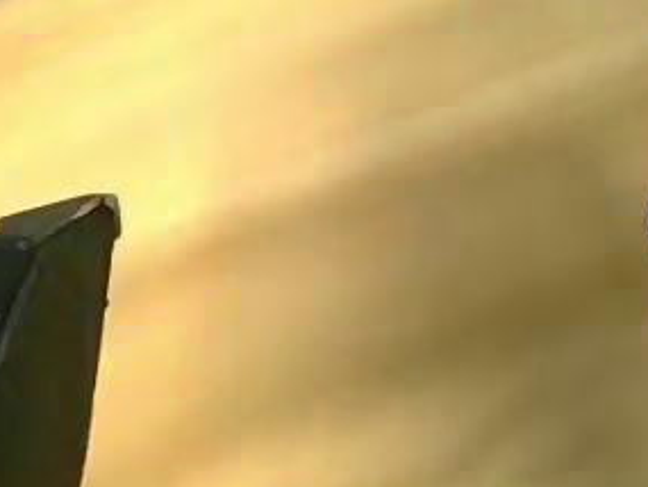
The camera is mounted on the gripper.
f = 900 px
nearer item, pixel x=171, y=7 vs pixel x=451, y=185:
pixel x=451, y=185
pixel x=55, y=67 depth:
22.9 cm
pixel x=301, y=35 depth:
21.5 cm
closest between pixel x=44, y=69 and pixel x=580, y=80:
pixel x=580, y=80
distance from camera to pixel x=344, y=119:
20.2 cm
